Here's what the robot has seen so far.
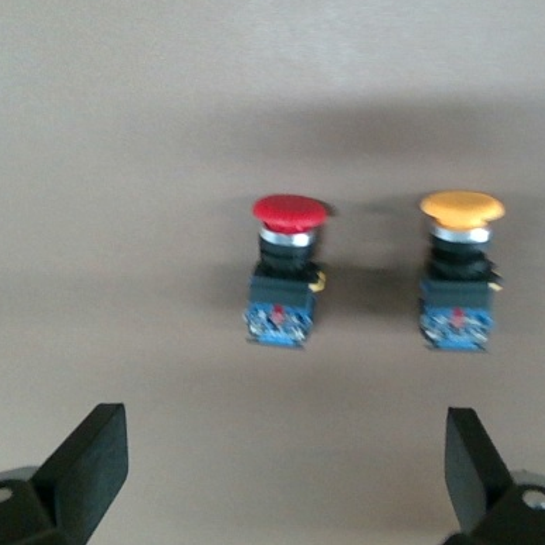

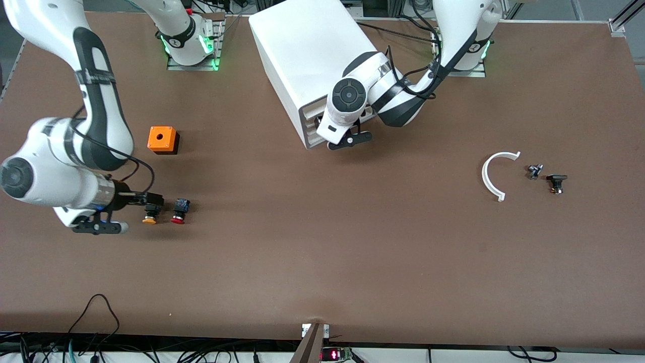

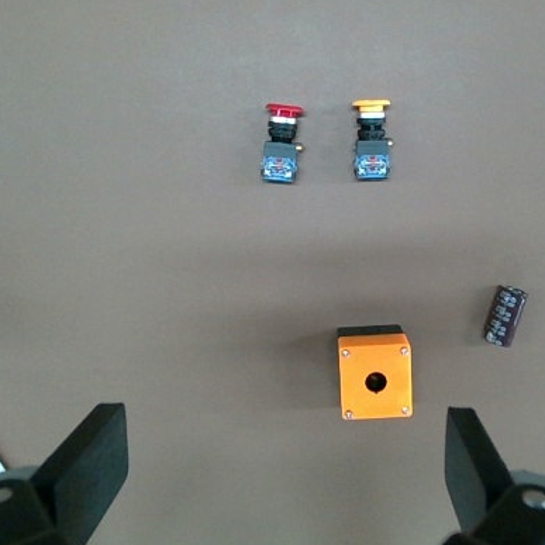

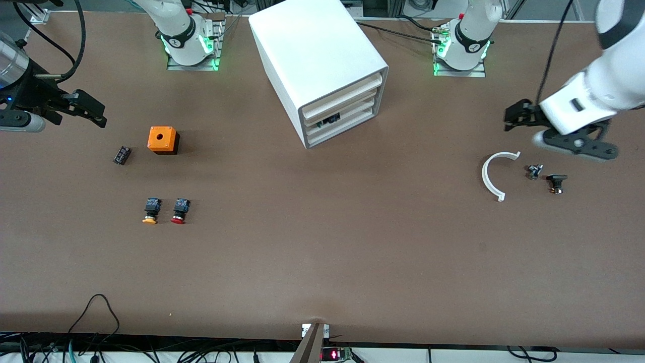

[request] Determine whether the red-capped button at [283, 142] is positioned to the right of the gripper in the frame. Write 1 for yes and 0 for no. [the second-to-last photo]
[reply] 0
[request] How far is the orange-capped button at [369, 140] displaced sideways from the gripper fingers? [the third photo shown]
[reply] Right: 0.057 metres.
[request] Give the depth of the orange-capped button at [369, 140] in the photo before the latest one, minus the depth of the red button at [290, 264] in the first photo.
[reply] 0.265 metres.
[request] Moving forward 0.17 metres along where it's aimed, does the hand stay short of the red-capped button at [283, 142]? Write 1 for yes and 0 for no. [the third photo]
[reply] 1
